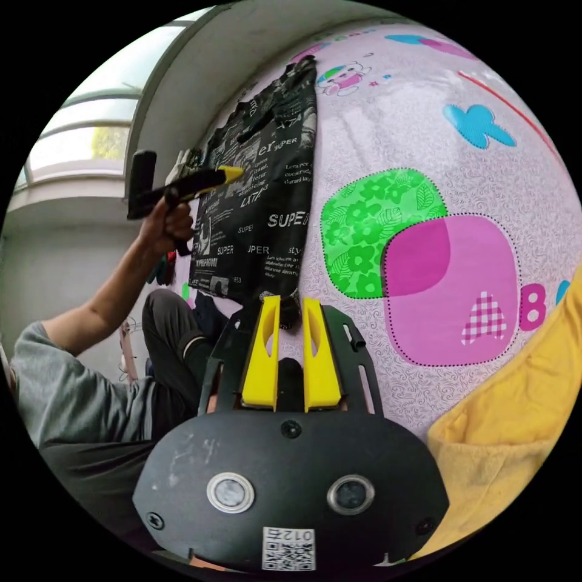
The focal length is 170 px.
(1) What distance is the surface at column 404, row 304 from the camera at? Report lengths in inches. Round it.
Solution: Depth: 5in.
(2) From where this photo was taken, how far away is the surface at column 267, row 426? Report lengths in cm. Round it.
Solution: I'd estimate 4cm.
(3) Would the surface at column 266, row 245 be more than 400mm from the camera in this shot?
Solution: No.
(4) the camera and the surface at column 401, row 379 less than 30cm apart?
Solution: Yes.
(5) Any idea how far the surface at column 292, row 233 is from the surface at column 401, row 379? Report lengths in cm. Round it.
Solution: approx 22cm
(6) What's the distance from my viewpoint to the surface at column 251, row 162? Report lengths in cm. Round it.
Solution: About 29cm.
